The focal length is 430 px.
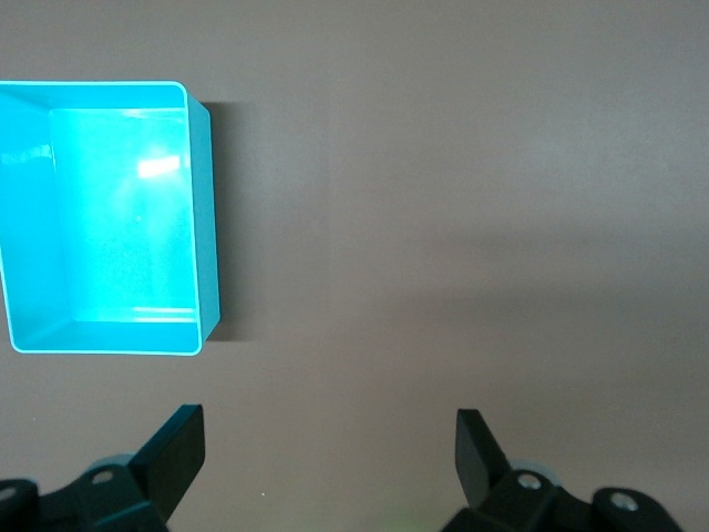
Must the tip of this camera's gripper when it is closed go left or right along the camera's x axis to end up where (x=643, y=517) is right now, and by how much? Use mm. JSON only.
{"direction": "right", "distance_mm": 72}

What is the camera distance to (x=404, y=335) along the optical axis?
0.626 m

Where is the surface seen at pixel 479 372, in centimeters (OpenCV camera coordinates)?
(18.0, 15.1, 63.6)

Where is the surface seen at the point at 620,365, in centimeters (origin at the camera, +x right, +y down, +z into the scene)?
(39.0, 14.0, 63.1)

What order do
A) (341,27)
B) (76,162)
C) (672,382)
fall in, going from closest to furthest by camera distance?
(341,27), (76,162), (672,382)

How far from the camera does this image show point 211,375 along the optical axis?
2.105 feet

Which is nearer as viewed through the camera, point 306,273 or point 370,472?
point 306,273

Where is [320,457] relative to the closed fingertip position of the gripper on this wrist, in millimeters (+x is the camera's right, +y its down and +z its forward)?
(-47, 227, 500)

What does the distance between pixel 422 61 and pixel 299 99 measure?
16.9 cm

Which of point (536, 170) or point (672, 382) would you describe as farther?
point (672, 382)

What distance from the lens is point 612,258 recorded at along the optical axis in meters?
0.603

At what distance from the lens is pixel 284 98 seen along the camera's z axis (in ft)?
1.868

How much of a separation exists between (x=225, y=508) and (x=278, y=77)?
0.656 meters

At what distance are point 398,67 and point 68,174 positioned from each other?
1.562ft

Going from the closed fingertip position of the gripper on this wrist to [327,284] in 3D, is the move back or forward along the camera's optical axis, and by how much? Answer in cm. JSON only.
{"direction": "forward", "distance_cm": 45.0}

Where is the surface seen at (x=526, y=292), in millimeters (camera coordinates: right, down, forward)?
(241, 30, 613)

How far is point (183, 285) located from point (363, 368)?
0.951 ft

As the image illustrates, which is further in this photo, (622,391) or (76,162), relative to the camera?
(622,391)

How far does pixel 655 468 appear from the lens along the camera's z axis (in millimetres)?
660

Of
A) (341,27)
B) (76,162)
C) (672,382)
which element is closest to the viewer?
(341,27)

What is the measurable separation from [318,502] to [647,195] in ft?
2.188

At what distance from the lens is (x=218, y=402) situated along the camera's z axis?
2.131 feet

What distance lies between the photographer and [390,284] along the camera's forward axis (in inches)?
24.13

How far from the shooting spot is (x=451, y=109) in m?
0.569

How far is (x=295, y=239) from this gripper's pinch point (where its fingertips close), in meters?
0.458

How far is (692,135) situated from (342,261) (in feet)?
1.644

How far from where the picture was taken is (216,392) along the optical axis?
25.47 inches
